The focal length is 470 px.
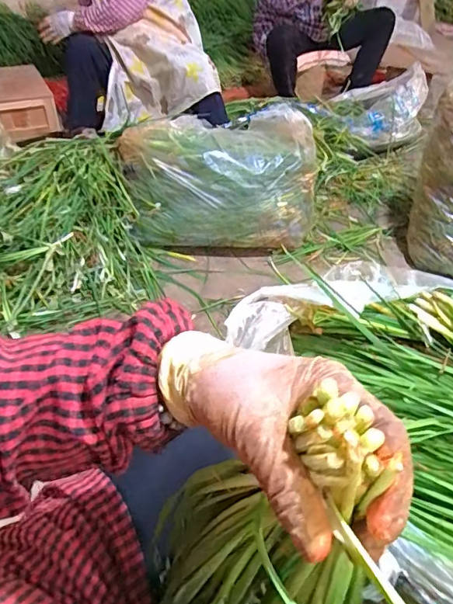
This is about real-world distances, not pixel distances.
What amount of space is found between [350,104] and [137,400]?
2.137 metres

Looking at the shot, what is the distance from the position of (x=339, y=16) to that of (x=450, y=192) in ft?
4.671

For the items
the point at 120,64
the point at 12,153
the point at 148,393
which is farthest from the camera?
the point at 120,64

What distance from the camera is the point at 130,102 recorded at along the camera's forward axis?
174.0 centimetres

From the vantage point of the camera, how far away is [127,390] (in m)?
0.281

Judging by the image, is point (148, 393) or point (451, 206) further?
point (451, 206)

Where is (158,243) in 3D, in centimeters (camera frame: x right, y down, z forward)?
(-20.1, -17.5, 139.7)

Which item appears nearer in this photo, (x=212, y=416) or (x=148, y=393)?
(x=212, y=416)

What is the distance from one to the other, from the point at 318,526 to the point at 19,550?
14.13 inches

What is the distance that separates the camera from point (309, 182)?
4.528 ft

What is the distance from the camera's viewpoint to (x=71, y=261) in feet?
4.079

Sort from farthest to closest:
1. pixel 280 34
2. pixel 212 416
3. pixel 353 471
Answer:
1. pixel 280 34
2. pixel 212 416
3. pixel 353 471

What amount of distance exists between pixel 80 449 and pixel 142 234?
1097 millimetres

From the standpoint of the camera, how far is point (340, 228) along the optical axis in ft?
5.257

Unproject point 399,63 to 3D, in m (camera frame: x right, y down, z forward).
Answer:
(0.946, -1.307, 2.503)

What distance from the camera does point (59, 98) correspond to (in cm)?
214.9

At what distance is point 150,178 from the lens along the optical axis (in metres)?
1.308

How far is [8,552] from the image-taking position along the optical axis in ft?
1.498

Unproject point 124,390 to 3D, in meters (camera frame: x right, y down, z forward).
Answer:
(-0.060, 0.052, 0.281)

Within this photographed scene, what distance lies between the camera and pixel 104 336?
30.5 centimetres

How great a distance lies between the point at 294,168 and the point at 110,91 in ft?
2.726

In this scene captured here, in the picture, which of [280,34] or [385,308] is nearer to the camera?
[385,308]

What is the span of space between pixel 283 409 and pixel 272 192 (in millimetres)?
1155
